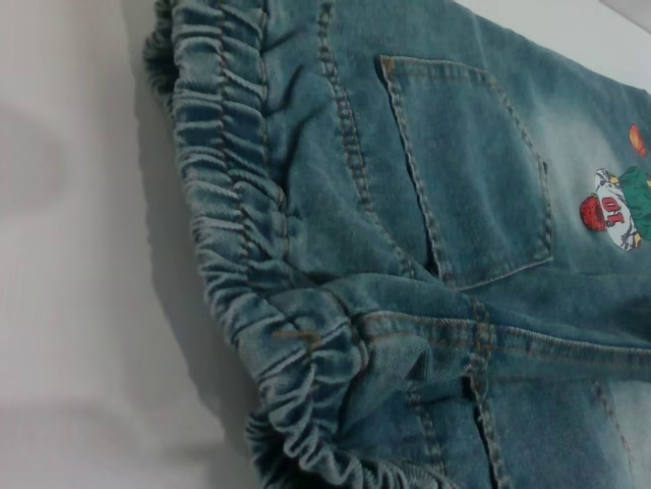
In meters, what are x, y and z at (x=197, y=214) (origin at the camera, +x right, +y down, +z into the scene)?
(-0.045, -0.012, 0.232)

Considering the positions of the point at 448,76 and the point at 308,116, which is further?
the point at 448,76

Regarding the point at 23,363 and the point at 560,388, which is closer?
the point at 23,363

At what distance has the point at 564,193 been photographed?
45.1 centimetres

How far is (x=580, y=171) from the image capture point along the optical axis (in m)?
0.480

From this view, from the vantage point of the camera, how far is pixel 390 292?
0.260 metres

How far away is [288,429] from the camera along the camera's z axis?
0.684ft

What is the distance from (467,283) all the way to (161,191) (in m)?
0.182

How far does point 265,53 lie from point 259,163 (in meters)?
0.056

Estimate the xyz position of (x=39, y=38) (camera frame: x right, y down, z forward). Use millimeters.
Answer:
(-103, -77, 231)

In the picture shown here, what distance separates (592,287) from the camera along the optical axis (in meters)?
0.428

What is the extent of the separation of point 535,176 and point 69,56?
0.310m

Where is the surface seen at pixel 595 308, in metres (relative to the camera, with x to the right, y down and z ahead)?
(0.188, 0.041, 0.422)

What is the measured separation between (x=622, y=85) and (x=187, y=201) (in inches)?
19.46

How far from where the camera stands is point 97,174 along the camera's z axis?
230 mm

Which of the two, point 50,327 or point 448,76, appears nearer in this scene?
point 50,327

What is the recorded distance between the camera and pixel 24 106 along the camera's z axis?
22.1cm

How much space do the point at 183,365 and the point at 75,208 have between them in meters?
0.069

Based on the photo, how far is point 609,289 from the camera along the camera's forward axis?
440mm

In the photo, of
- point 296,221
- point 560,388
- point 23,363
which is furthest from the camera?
point 560,388

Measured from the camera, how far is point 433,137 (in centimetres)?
35.9

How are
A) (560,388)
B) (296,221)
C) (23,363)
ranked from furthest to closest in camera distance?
(560,388) → (296,221) → (23,363)
